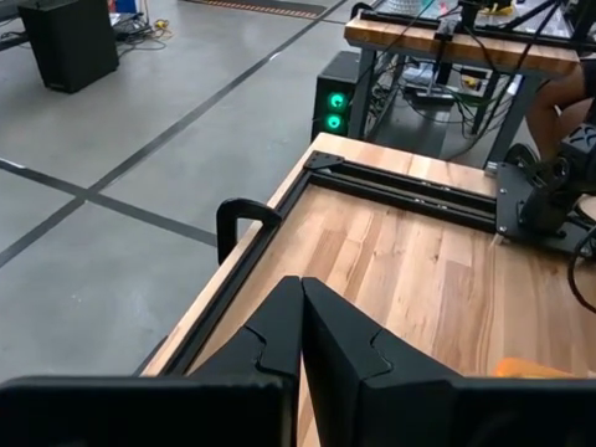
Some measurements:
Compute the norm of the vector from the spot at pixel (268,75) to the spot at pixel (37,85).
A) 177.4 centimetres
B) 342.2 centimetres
A) 177.4 centimetres
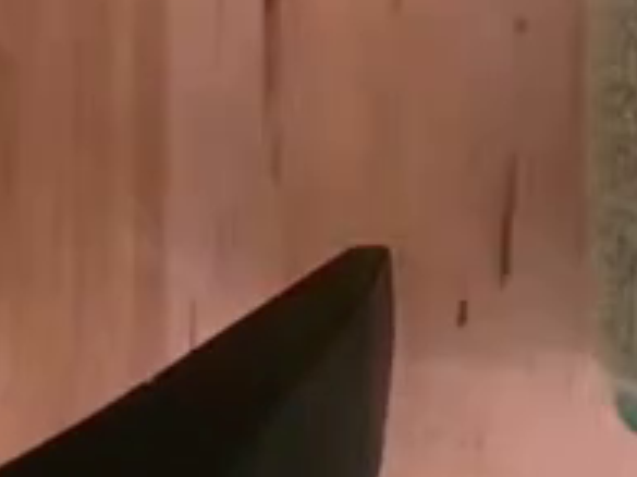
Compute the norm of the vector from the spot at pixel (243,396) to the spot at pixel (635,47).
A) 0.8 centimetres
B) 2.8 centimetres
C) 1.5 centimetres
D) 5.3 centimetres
D) 5.3 centimetres
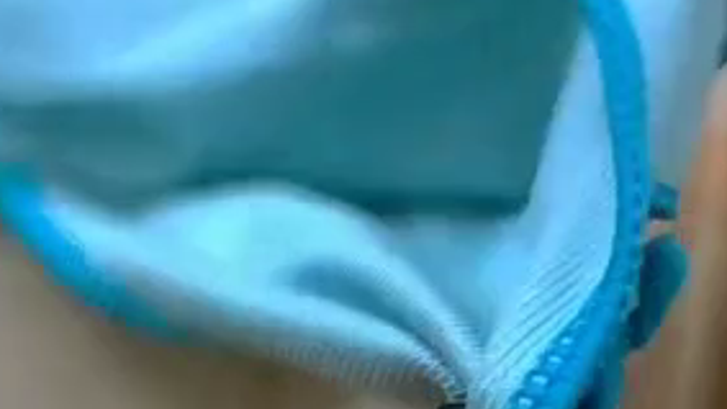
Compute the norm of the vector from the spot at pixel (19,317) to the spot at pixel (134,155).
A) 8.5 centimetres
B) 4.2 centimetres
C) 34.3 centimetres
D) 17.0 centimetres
B) 4.2 centimetres
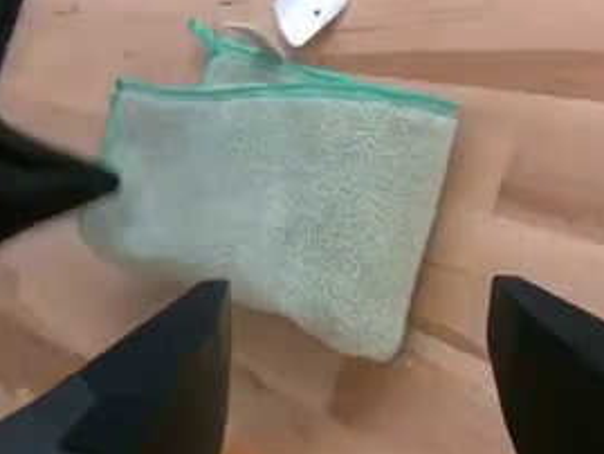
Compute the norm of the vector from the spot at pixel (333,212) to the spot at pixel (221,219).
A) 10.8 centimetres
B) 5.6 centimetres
B) 5.6 centimetres
